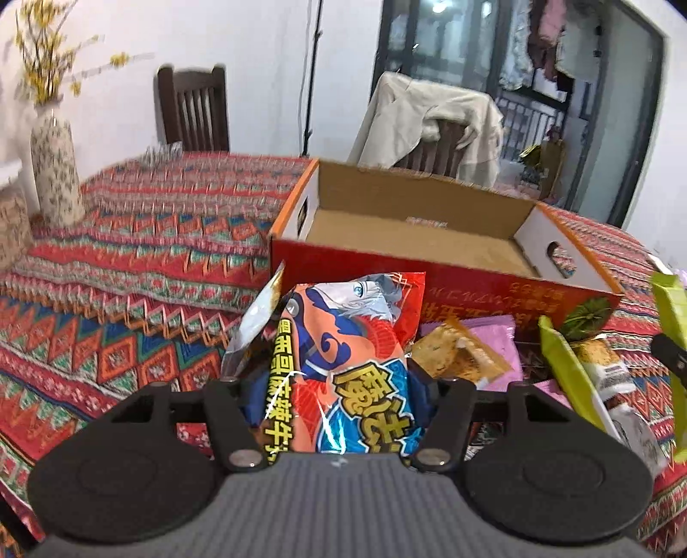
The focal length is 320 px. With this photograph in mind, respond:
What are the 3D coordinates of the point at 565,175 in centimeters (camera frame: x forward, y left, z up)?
(281.6, -253.8, 125.0)

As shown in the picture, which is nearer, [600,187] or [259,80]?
[259,80]

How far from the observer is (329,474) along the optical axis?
0.055 m

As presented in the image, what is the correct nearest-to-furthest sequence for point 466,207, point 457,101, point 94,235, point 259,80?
1. point 94,235
2. point 466,207
3. point 457,101
4. point 259,80

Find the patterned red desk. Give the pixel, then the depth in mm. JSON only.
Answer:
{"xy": [129, 301], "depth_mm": 245}

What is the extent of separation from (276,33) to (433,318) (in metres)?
1.894

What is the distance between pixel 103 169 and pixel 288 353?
0.690m

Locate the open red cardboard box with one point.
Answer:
(430,275)

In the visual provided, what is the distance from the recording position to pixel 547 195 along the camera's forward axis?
317.2 centimetres

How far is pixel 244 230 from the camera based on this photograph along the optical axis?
367 mm

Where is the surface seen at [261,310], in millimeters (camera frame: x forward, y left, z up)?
(174, 44, -13)

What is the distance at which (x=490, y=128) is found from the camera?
993mm

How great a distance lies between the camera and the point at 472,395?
0.089 meters

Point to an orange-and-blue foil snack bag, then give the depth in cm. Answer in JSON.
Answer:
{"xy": [344, 369], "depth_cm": 13.7}

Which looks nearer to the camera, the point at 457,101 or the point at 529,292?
the point at 529,292

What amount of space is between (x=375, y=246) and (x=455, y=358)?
215mm

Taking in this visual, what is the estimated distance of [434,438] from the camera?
0.222ft

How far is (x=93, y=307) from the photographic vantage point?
0.754ft

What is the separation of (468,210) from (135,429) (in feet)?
1.472

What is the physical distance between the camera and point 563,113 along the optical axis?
2.867 meters
